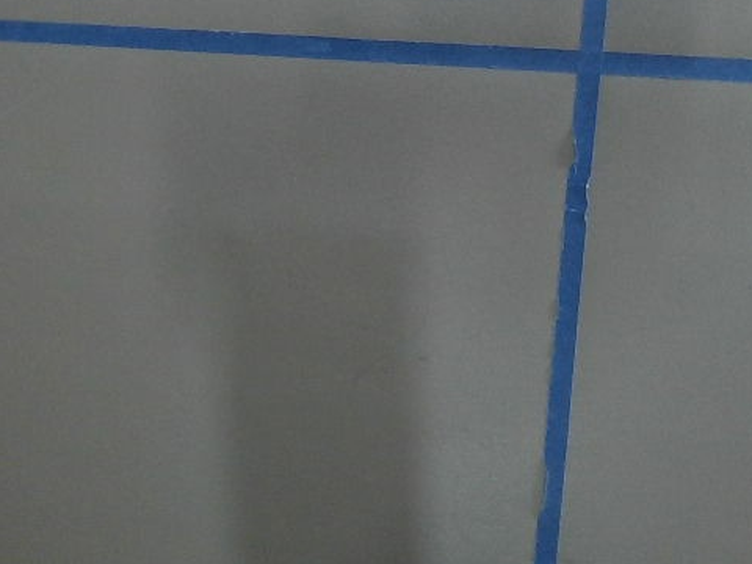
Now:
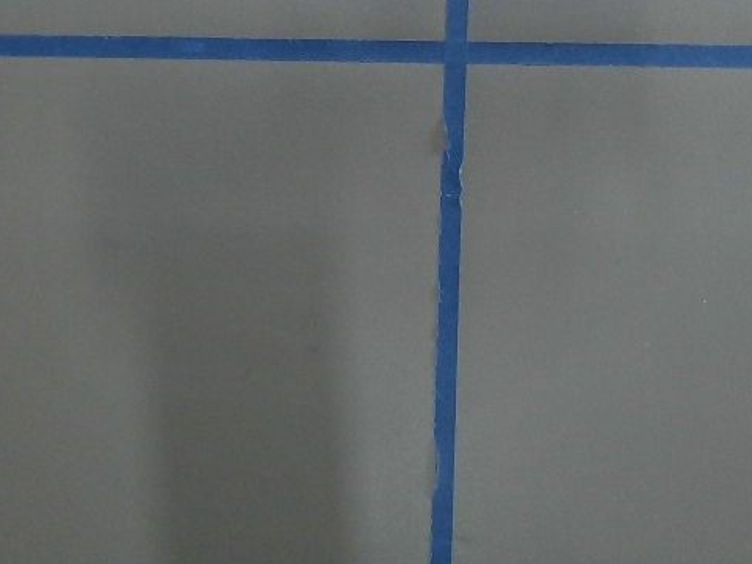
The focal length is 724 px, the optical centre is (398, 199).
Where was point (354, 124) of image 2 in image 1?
[479, 132]
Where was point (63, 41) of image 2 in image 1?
[189, 35]
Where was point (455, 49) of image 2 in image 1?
[589, 59]
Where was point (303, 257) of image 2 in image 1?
[418, 265]
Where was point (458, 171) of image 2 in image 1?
[585, 185]
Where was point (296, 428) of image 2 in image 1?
[403, 438]
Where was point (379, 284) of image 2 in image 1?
[496, 297]
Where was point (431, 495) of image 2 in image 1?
[537, 516]
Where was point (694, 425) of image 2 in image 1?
out of view
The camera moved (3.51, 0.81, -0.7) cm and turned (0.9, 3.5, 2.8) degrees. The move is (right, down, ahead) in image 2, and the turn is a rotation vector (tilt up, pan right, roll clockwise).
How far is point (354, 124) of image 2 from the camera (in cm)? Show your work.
Match in image 1: (479, 132)
Lens distortion: small
Without the rotation = (479, 132) rotated by (-0.9, -3.5, -2.8) degrees = (431, 141)
Disparity in x = 431 - 354 = 77 px
Pixels from centre = 431 - 398 = 33 px
Depth = (focal length · move right - pixels from centre · move ahead) / disparity = (724 · 3.51 - 33 · (-0.7)) / 77 = (2541.24 - (-23.1)) / 77 = 2564.34 / 77 = 33.3 cm
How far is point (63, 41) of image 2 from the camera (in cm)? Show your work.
Match in image 1: (189, 35)
Lens distortion: small
Without the rotation = (189, 35) rotated by (-0.9, -3.5, -2.8) degrees = (133, 55)
Disparity in x = 133 - 63 = 70 px
Pixels from centre = 133 - 398 = -265 px
Depth = (focal length · move right - pixels from centre · move ahead) / disparity = (724 · 3.51 - (-265) · (-0.7)) / 70 = (2541.24 - 185.5) / 70 = 2355.74 / 70 = 33.7 cm
